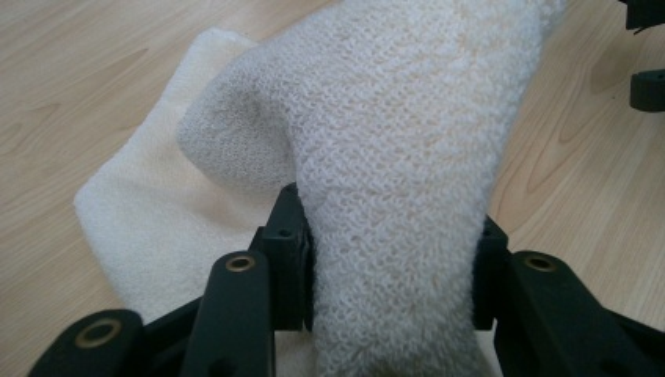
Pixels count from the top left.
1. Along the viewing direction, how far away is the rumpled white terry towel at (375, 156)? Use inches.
3.0 inches
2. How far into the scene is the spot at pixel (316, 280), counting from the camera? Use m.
0.082 metres
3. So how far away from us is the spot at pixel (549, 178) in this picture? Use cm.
21.6 centimetres
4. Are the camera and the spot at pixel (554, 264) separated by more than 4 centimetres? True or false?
true
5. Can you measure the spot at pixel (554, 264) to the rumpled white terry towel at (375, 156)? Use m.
0.044 metres
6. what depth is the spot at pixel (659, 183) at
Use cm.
21.7 centimetres
